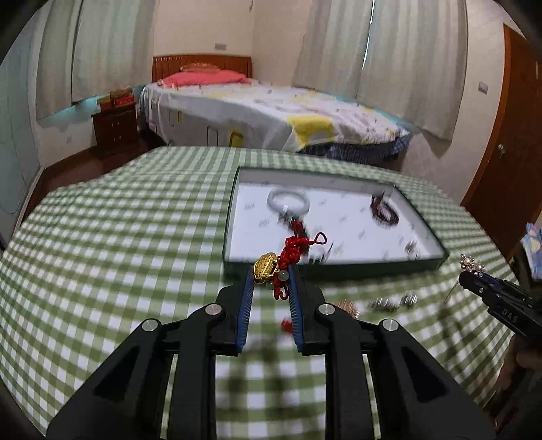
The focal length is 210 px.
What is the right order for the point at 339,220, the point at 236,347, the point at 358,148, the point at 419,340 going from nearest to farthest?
the point at 236,347 → the point at 419,340 → the point at 339,220 → the point at 358,148

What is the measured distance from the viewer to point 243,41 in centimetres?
205.2

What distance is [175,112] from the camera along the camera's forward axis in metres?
1.05

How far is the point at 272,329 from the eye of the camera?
0.588ft

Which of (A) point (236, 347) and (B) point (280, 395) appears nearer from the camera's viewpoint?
(A) point (236, 347)

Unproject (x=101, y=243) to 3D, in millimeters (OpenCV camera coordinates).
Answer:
(-238, 35, 221)

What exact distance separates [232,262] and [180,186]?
21.9 cm

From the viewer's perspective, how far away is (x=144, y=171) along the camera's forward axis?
398mm

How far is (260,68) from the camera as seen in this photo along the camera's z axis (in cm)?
226.6

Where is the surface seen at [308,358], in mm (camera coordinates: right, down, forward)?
(34, 128, 158)

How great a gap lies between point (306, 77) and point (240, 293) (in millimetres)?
2303

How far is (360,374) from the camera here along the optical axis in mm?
43

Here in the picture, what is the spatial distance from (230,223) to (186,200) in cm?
10.8

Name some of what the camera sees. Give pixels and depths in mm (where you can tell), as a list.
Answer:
- gold charm (265, 268): 124 mm
- dark bead bracelet (385, 212)
- green checked cloth (118, 237): 237 mm
- pale bangle (288, 201)
- green-edged tray (333, 265): 210 mm

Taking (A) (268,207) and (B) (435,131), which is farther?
(B) (435,131)

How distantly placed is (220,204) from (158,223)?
0.10 metres

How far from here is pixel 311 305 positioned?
81 mm

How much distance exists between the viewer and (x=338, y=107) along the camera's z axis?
111.2cm
